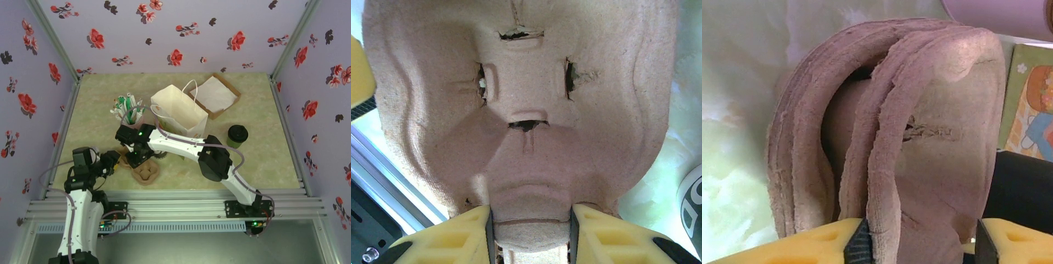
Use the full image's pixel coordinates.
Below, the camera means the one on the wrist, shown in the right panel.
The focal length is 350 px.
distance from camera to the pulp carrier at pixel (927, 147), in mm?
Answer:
172 mm.
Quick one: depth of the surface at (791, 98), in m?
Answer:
0.110 m.
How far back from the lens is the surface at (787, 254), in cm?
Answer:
7.5 cm.
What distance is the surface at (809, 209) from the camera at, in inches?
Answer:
4.4 in.
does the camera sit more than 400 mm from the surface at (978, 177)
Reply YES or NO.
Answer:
NO.
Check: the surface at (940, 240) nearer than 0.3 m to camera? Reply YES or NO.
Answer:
YES.
